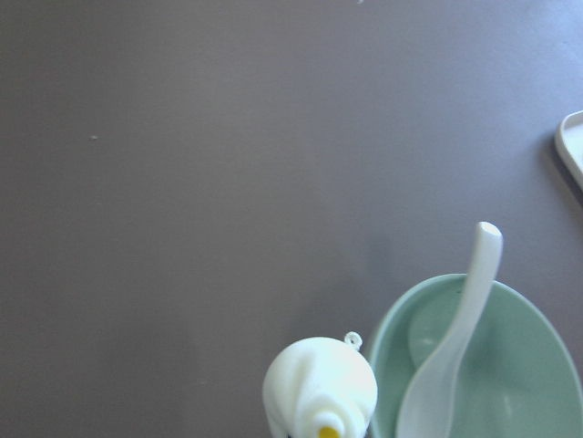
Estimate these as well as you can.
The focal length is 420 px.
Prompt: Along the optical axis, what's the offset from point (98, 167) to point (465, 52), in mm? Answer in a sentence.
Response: It's 152 mm farther away.

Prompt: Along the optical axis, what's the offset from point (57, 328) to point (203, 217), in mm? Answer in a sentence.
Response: It's 48 mm farther away.

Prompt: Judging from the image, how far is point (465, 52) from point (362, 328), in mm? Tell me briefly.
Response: Best guess: 306 mm.

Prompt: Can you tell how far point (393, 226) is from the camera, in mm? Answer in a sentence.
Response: I'd say 316 mm.

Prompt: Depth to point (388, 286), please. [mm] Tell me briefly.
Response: Somewhere near 295 mm.

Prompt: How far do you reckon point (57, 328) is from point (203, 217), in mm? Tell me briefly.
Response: Just about 103 mm.

